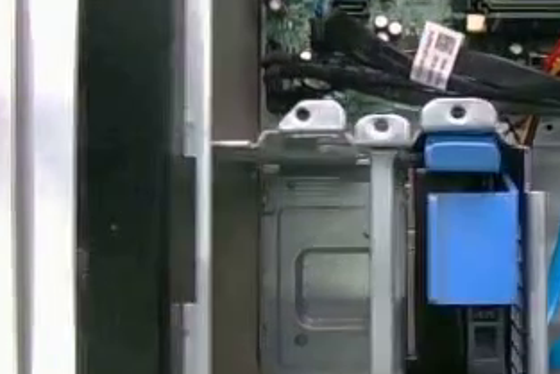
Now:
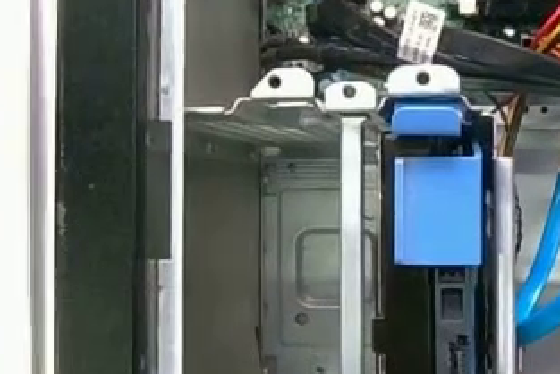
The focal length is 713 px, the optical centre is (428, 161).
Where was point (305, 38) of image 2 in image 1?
[307, 54]
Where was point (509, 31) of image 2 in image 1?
[515, 48]
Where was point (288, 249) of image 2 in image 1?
[288, 269]
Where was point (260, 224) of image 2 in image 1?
[258, 243]
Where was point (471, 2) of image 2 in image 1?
[479, 19]
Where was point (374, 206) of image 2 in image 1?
[406, 242]
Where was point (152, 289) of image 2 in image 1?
[178, 334]
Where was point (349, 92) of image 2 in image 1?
[381, 125]
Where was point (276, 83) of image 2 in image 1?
[304, 115]
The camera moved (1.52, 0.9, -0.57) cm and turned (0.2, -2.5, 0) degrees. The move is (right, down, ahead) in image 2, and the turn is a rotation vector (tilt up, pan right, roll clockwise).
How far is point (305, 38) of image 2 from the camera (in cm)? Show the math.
Same point in image 1: (307, 54)
Lens distortion: small
Corrected for the turn = (307, 54) rotated by (-0.2, 2.5, 0) degrees = (339, 57)
Disparity in x = 339 - 305 = 34 px
Pixels from centre = 339 - 428 = -89 px
Depth = (focal length · move right - pixels from centre · move ahead) / disparity = (713 · 1.52 - (-89) · (-0.57)) / 34 = (1083.76 - 50.73) / 34 = 1033.03 / 34 = 30.4 cm
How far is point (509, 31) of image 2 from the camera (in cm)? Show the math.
Same point in image 1: (515, 48)
Lens distortion: small
Corrected for the turn = (515, 48) rotated by (-0.2, 2.5, 0) degrees = (547, 50)
Disparity in x = 547 - 509 = 38 px
Pixels from centre = 547 - 428 = 119 px
Depth = (focal length · move right - pixels from centre · move ahead) / disparity = (713 · 1.52 - 119 · (-0.57)) / 38 = (1083.76 - (-67.83)) / 38 = 1151.59 / 38 = 30.3 cm
